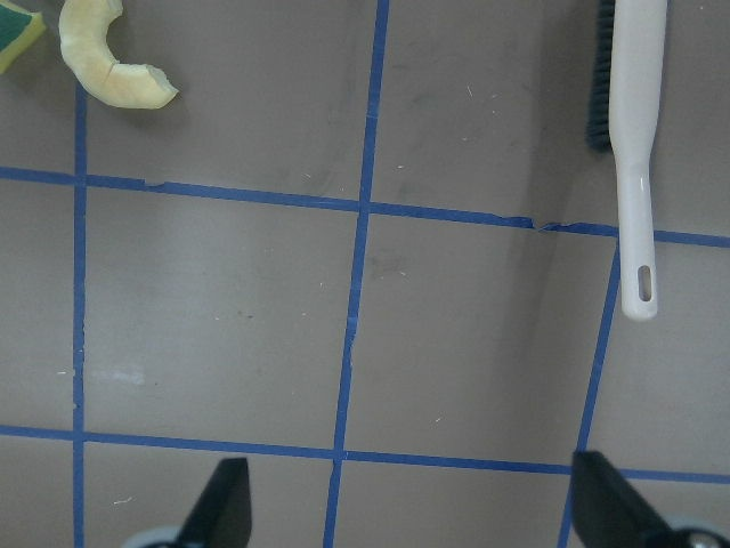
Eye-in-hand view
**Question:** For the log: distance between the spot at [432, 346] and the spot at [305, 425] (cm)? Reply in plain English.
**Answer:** Around 14.3 centimeters, point to point.

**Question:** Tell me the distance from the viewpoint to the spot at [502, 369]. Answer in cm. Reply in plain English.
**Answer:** Depth: 50.0 centimeters.

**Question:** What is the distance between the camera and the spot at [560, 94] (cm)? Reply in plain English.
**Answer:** The spot at [560, 94] sits about 45.4 centimeters away.

